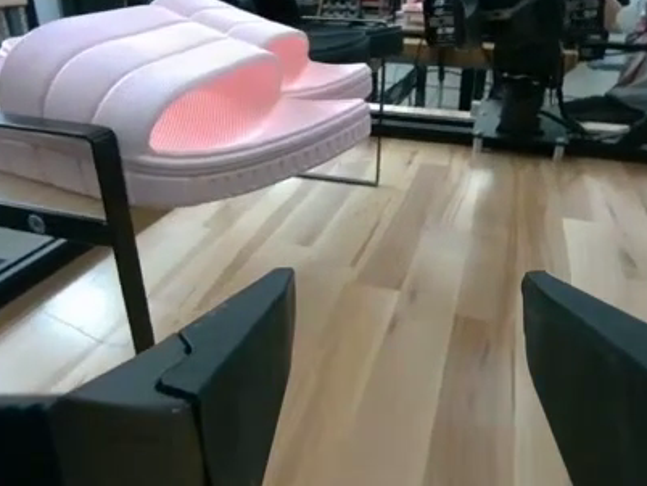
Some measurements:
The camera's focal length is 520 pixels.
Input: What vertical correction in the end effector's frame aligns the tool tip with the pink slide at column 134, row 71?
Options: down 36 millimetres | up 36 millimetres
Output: up 36 millimetres
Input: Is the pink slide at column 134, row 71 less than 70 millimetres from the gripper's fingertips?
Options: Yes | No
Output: No
